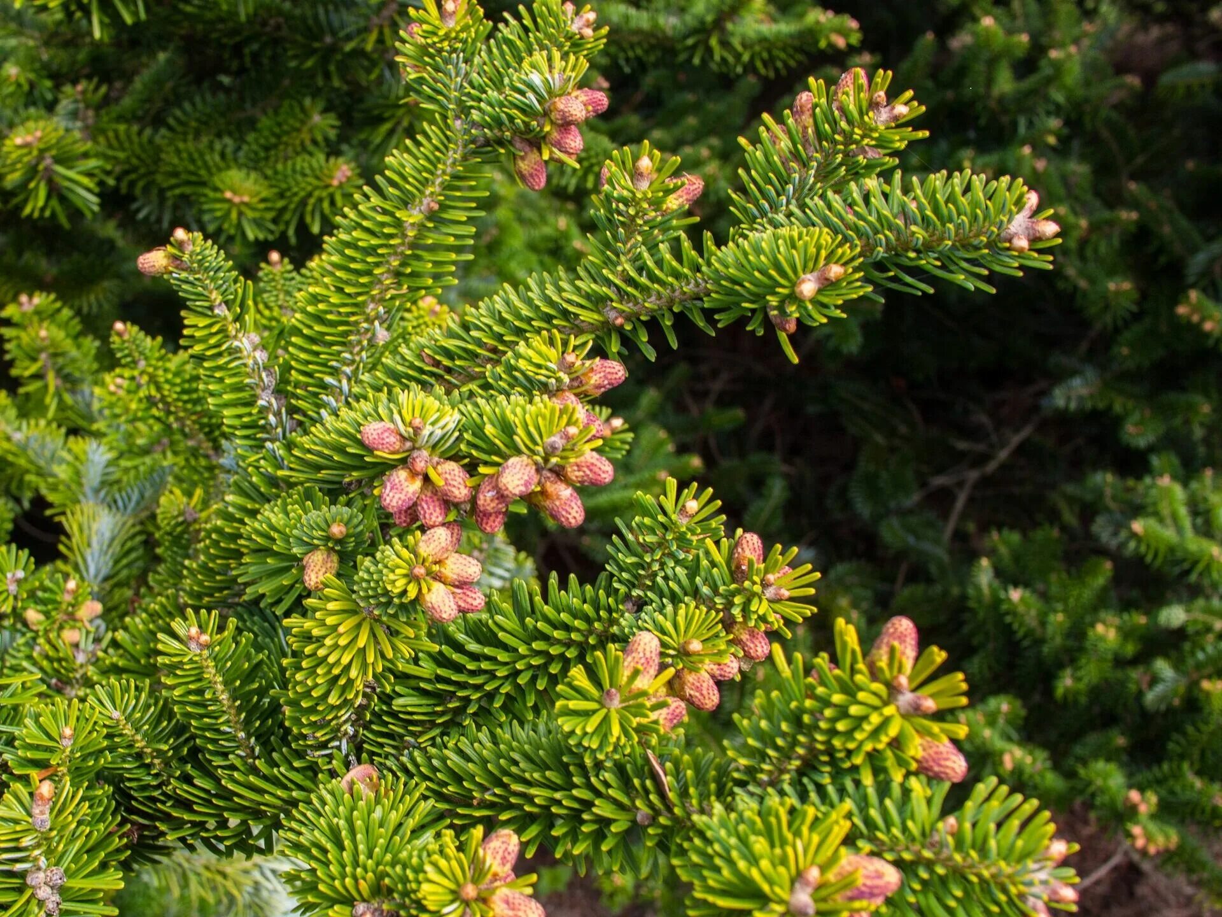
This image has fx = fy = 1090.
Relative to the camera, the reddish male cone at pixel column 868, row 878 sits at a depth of 25 centimeters.
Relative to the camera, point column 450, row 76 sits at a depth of 37 centimeters.
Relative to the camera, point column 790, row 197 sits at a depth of 36 centimeters.
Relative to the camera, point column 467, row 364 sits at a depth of 36 centimeters.
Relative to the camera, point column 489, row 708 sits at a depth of 34 centimeters.
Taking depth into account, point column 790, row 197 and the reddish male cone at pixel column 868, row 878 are 21 centimeters apart.
